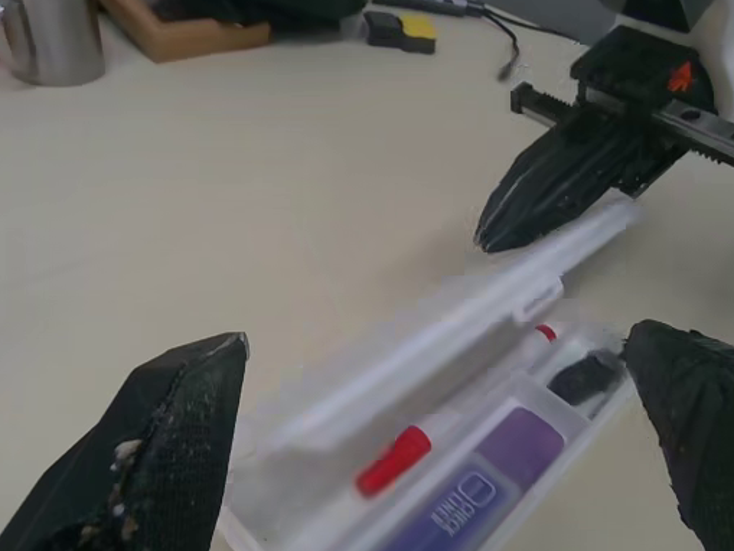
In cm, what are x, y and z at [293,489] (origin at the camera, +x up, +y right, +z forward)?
(-8.1, -2.8, 21.1)

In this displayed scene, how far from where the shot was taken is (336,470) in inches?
8.61

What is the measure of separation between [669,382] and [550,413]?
6.86 inches

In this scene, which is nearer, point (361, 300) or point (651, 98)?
point (651, 98)

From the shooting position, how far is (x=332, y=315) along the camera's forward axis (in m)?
0.28

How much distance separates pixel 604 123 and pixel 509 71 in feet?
1.33

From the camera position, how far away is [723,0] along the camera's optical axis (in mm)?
186

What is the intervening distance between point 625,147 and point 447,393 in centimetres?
12.5

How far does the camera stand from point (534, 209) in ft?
0.69

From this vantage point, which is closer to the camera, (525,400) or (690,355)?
(690,355)

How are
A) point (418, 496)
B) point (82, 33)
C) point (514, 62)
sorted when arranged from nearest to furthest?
point (418, 496), point (82, 33), point (514, 62)

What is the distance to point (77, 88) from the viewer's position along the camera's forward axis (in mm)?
437

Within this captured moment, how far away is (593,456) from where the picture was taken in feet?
0.77

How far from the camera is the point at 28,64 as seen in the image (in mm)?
420

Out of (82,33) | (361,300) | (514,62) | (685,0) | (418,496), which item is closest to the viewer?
(685,0)

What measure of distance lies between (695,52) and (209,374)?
0.21m

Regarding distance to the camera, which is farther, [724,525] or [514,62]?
[514,62]

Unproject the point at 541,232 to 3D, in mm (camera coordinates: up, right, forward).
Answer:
(16, 67, 216)

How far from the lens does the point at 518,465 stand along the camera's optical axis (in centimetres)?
22.4

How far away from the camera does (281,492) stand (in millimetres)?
210

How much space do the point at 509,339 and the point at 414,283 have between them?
2.34 inches

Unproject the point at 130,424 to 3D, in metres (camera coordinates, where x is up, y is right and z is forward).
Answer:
(-0.018, -0.028, 0.067)

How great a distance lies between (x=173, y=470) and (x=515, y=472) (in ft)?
0.60
